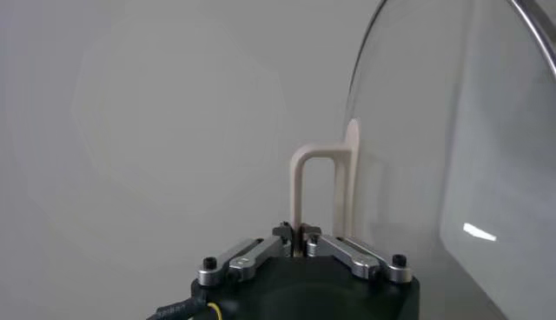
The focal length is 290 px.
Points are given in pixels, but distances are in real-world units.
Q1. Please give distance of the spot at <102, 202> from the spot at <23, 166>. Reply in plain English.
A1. My estimate is 7.0 inches.

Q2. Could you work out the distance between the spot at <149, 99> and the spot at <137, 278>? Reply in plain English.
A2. The distance is about 15.6 inches.

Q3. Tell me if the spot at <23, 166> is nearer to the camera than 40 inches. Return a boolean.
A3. true

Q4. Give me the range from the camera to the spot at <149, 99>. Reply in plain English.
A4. It's 21.3 inches away.

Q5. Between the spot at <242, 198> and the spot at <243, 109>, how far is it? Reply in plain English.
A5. It's about 7.0 inches.

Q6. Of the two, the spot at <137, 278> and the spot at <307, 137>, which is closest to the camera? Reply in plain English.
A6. It's the spot at <307, 137>.

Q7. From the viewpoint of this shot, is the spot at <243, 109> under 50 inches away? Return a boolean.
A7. true

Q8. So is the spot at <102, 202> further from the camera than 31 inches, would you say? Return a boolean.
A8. false

